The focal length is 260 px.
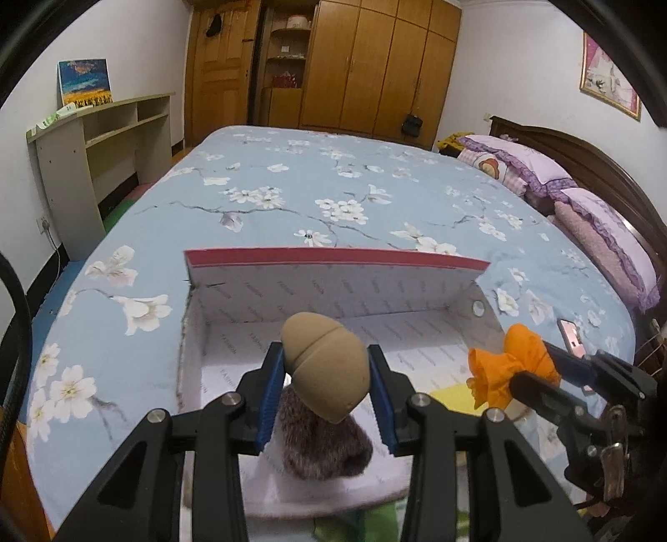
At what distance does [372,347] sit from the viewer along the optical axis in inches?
4.57

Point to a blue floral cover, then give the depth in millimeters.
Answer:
(333, 187), 516 millimeters

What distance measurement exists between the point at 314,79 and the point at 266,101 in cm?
62.4

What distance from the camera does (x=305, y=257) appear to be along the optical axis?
0.183 metres

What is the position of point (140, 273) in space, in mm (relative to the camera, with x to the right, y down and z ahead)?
(-222, -14, 254)

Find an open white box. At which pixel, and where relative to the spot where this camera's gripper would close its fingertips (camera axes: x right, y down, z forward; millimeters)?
(333, 287), offset (9, -33, 87)

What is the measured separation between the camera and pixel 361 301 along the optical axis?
24.2 centimetres

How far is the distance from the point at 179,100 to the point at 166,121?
4.328ft

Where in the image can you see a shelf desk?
[96,141]

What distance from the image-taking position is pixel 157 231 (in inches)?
12.67

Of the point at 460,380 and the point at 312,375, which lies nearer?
the point at 312,375

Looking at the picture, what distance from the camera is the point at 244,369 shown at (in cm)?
19.9

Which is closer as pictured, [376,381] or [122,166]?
[376,381]

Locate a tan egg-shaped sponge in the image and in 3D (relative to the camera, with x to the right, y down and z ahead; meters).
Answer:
[327,367], at (0.002, 0.034, 0.102)

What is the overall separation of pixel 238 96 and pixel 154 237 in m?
2.927

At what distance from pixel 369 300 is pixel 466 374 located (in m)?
0.132

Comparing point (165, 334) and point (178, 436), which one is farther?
point (165, 334)

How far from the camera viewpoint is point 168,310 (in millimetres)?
225

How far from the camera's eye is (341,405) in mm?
99

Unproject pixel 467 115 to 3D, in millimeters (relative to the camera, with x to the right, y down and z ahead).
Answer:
(1521, -1775, 1926)

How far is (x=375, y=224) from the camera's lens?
0.419 m
